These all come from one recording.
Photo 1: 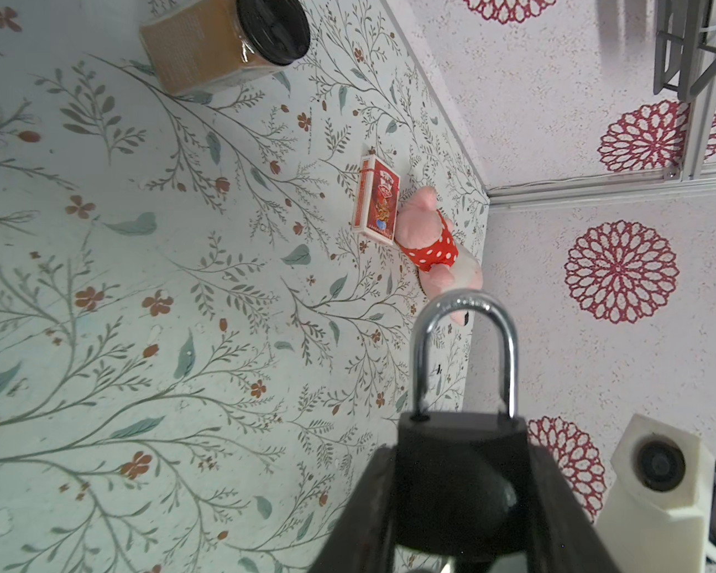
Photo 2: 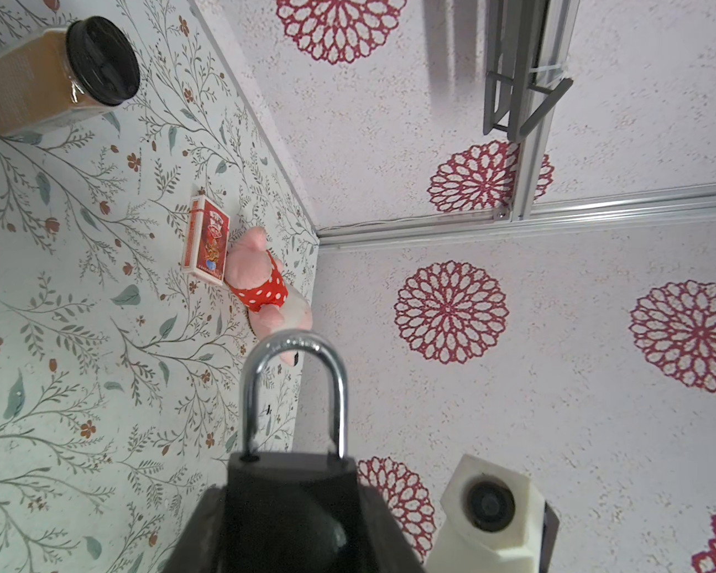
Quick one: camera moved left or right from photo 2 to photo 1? left
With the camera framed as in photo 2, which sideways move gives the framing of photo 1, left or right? left
